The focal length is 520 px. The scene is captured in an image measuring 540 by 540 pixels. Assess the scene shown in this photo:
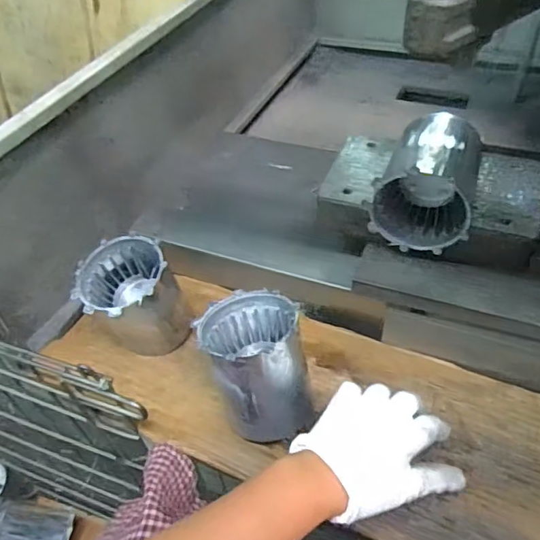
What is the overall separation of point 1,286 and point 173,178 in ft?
0.886

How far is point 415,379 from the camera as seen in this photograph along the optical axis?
0.544m

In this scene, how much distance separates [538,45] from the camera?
38.67 inches

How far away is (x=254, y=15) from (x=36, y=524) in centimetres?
95.7

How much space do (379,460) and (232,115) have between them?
715 millimetres

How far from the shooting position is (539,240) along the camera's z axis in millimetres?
495

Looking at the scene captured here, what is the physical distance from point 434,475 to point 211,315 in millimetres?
242

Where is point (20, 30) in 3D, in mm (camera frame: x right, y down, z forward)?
(-757, -726, 1570)

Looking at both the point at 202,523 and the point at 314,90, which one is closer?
the point at 202,523

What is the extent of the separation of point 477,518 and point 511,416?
11.3cm

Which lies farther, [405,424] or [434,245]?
[434,245]

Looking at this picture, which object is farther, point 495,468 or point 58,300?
point 58,300

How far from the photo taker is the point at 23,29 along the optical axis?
1570 mm

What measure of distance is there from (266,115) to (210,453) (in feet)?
2.409

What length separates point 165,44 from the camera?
0.714m

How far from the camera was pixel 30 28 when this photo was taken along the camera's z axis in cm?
156.4

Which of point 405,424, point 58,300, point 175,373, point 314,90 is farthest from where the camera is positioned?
point 314,90

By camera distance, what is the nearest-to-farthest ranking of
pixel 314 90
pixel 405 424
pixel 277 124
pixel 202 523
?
pixel 202 523
pixel 405 424
pixel 277 124
pixel 314 90

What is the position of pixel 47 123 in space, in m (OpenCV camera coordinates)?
(-0.244, -0.161, 0.566)

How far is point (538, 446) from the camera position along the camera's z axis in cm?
48.5

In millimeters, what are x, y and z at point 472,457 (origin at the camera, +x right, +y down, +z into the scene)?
(189, 175, 482)

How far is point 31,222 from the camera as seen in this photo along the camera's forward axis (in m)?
0.597

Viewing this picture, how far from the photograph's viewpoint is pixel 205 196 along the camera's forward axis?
0.723 m
